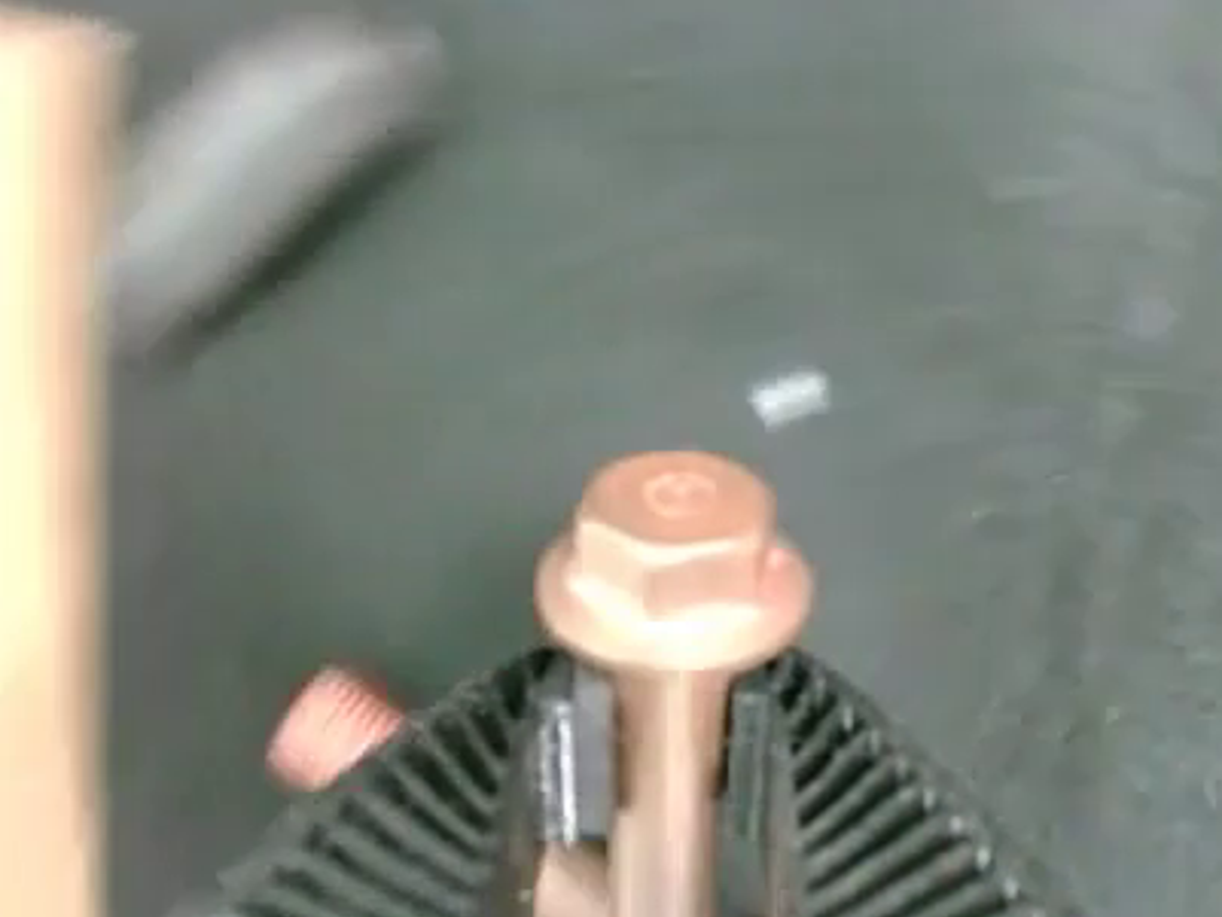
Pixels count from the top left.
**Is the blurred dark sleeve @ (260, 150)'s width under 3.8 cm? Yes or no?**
Yes.

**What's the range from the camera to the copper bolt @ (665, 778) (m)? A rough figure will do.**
Approximately 0.13 m.

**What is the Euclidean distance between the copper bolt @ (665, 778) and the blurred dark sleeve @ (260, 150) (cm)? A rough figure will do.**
Approximately 8 cm.

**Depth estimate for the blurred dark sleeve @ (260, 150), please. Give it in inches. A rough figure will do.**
Approximately 6 in.

